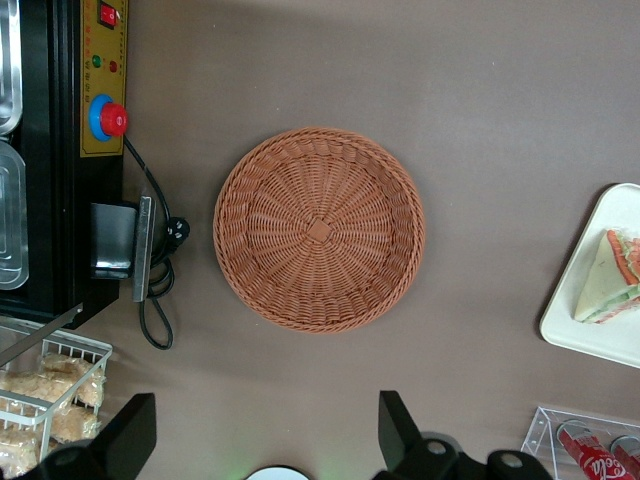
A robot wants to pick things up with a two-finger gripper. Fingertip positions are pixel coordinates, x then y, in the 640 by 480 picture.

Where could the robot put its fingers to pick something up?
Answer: [[129, 221], [173, 257]]

